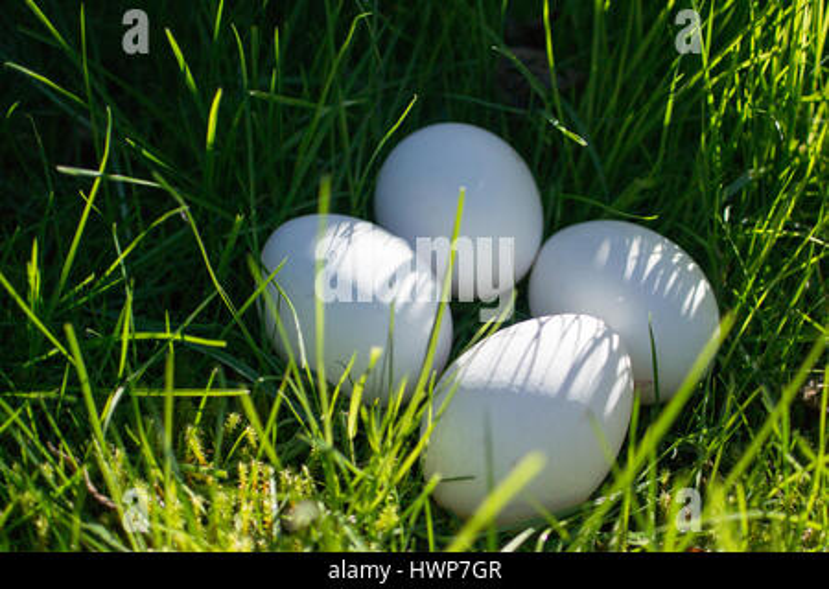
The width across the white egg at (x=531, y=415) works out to 4.4 centimeters.
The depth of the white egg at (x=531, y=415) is 31.2 centimeters.
